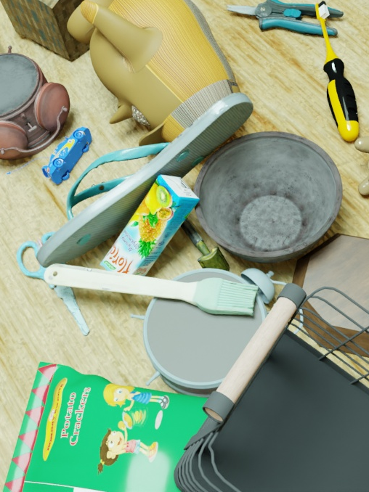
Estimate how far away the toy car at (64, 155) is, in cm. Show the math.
Opposite edges: (87, 127), (50, 179)
Physical size across the view ~ 7.4 cm
Size in pixels = sqrt((87 - 50)**2 + (179 - 127)**2) = 64 px
Focal length ~ 670 px
Depth = focal length * physical size / size in pixels = 670 * 7.4 / 64 = 77.5 cm
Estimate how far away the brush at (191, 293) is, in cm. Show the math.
Opposite edges: (43, 279), (256, 298)
Physical size across the view ~ 20.6 cm
Size in pixels = sqrt((256 - 43)**2 + (298 - 279)**2) = 214 px
Depth = focal length * physical size / size in pixels = 670 * 20.6 / 214 = 64.5 cm
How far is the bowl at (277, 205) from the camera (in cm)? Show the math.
Opposite edges: (193, 189), (342, 189)
Physical size across the view ~ 15.2 cm
Size in pixels = 342 - 193 = 149 px
Depth = focal length * physical size / size in pixels = 670 * 15.2 / 149 = 68.3 cm
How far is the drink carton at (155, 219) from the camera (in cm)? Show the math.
Opposite edges: (181, 178), (118, 273)
Physical size across the view ~ 11.4 cm
Size in pixels = sqrt((181 - 118)**2 + (273 - 178)**2) = 114 px
Depth = focal length * physical size / size in pixels = 670 * 11.4 / 114 = 67.0 cm
